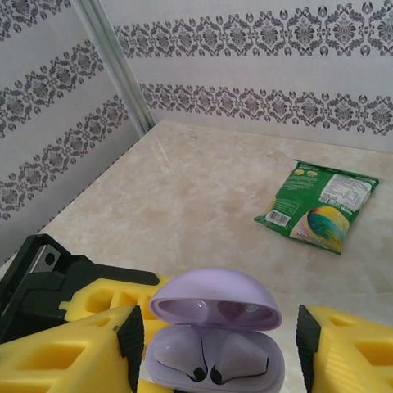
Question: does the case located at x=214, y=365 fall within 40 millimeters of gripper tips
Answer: yes

